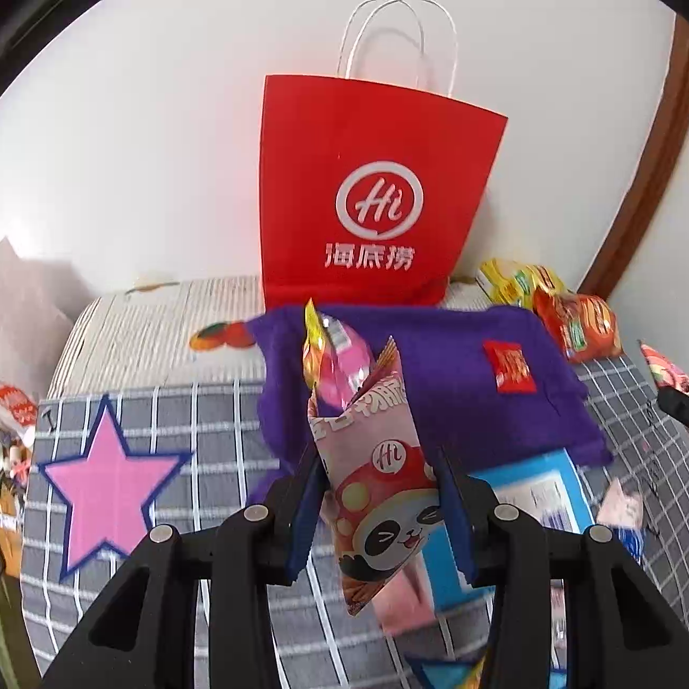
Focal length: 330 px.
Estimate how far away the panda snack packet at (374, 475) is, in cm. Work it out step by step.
Actual size ≈ 3.2 cm
Opposite edges: (331, 487), (426, 462)
Size in pixels = √((426 - 331)² + (487 - 462)²) = 98 px
Distance from the camera = focal length · actual size / size in pixels = 330 · 3.2 / 98 = 10.8 cm
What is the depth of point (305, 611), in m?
0.186
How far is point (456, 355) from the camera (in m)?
0.379
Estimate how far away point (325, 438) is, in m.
0.107
